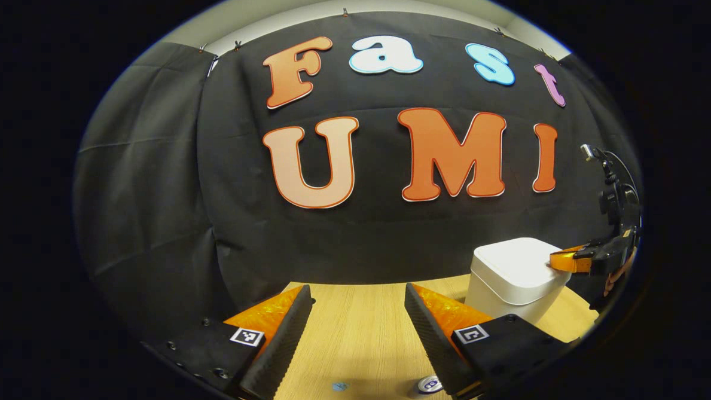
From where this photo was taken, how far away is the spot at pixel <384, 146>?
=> about 0.510 m
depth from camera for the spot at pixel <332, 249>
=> about 0.603 m
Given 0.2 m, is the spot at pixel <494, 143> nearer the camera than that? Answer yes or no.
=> no
